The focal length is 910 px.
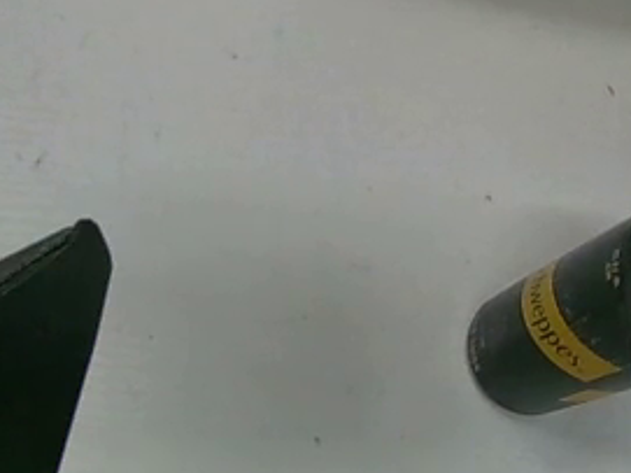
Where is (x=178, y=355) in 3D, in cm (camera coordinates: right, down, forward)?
(-5.5, 4.7, 38.2)

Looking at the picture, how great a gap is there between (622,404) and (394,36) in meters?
0.211

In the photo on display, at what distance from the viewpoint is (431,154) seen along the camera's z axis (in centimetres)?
44.0

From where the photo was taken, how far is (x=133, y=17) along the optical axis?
1.383 ft

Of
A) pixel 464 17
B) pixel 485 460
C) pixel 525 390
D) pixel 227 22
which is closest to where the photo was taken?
pixel 525 390

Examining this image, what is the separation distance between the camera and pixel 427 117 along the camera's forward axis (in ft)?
1.464

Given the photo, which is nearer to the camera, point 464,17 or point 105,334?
point 105,334

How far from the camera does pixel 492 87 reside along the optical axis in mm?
462

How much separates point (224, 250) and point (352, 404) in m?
0.085

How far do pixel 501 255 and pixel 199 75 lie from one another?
0.165 meters

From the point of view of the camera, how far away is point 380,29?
0.455 m

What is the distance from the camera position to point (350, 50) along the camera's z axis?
44.6 cm

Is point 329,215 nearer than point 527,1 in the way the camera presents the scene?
Yes

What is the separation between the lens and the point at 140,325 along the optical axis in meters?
0.382

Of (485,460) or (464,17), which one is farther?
(464,17)

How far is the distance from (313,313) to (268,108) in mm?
98

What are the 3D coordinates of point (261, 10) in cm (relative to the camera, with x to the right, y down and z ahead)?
(-2.6, -11.0, 44.0)

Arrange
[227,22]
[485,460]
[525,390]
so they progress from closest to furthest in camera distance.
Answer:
[525,390]
[485,460]
[227,22]

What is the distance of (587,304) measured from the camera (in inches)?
12.18

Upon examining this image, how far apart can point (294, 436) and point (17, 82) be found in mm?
190

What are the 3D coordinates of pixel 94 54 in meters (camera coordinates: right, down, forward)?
(-0.098, -0.082, 0.411)

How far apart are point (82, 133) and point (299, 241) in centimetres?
10.4

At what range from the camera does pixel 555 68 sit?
18.73 inches
